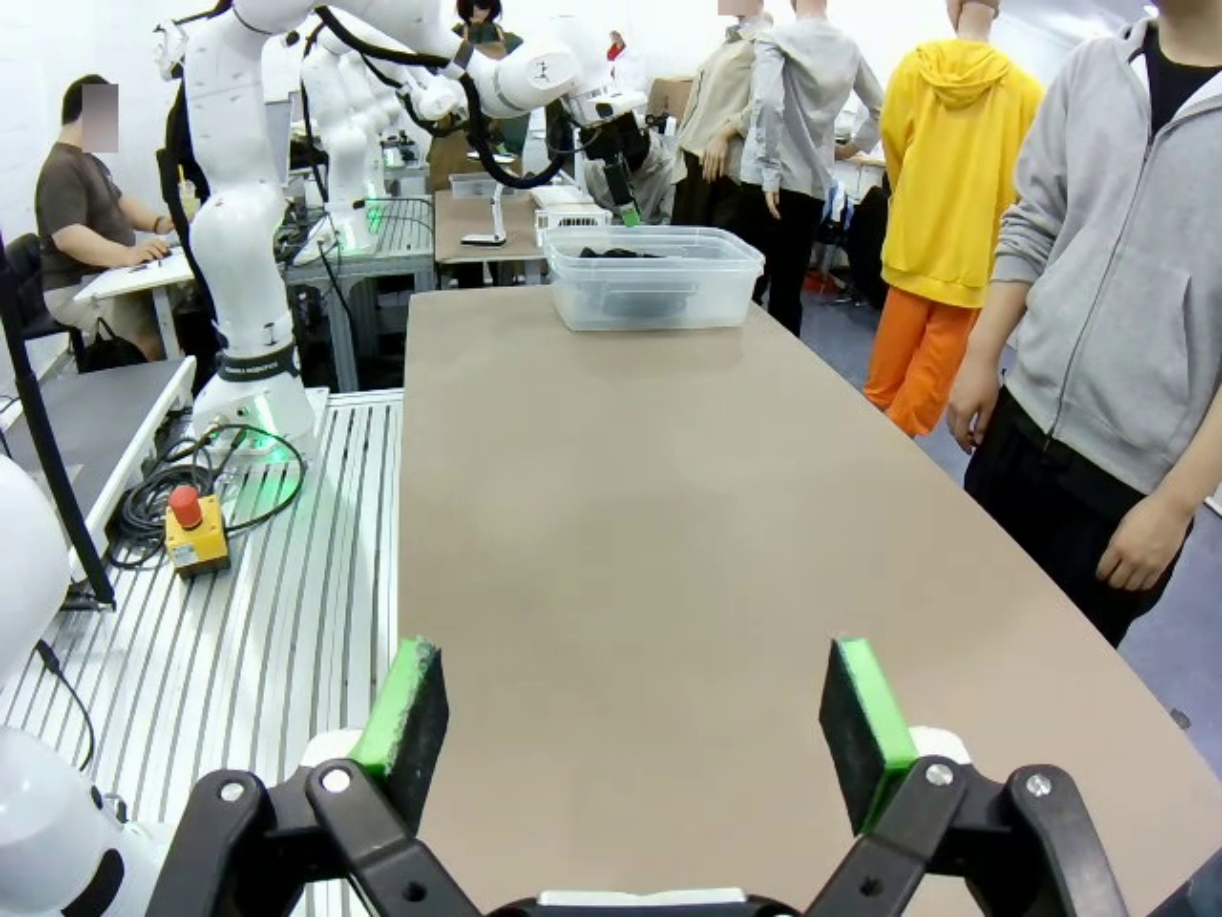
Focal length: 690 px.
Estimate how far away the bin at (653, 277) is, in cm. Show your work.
Physical span ≈ 31.4 cm
Edges: (550, 281), (760, 274)
Apparent span = √((760 - 550)² + (281 - 274)²) = 210 px
Distance from the camera = focal length · physical span / apparent span = 690 · 31.4 / 210 = 103.2 cm
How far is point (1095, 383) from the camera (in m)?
0.737
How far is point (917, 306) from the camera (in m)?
1.872
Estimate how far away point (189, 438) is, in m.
0.943
